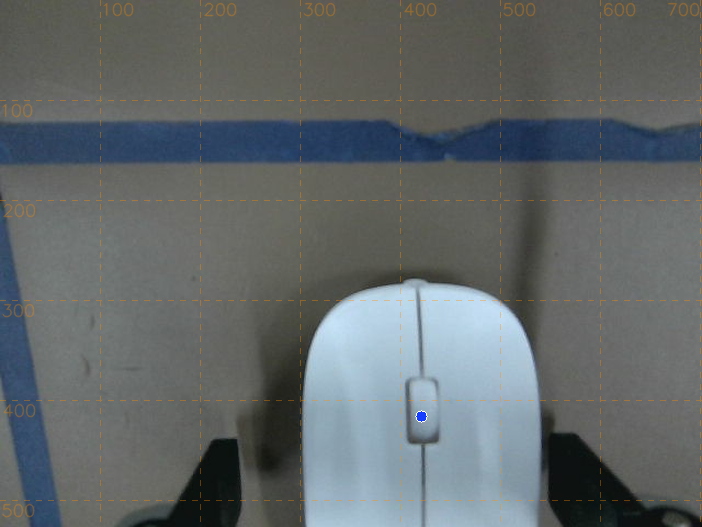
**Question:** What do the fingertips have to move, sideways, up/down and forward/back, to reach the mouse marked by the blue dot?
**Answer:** 0.4 cm to the right, 2.7 cm up, 3.8 cm back

